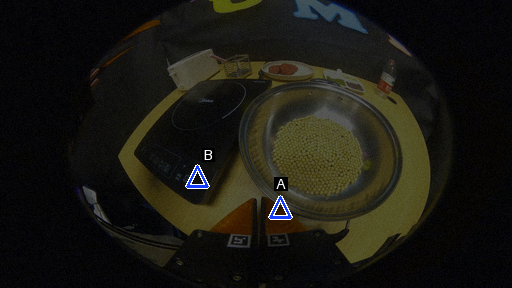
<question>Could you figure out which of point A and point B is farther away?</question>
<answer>Point B</answer>
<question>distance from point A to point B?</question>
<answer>0.133 m</answer>
